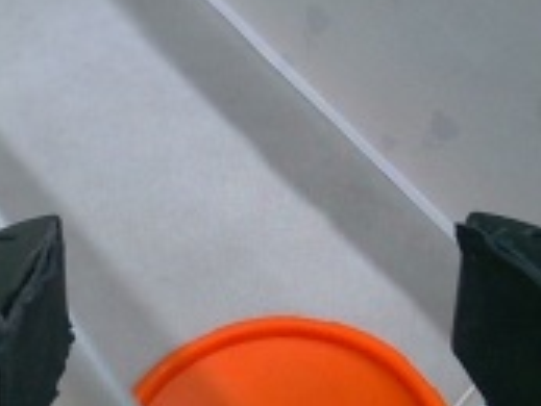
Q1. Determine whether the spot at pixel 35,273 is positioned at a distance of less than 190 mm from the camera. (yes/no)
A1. yes

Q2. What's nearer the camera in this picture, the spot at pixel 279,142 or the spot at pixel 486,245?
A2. the spot at pixel 486,245

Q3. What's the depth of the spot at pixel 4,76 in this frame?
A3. 390 mm

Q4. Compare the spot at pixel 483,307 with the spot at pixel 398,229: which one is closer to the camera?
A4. the spot at pixel 483,307

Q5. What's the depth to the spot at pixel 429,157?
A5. 406 mm

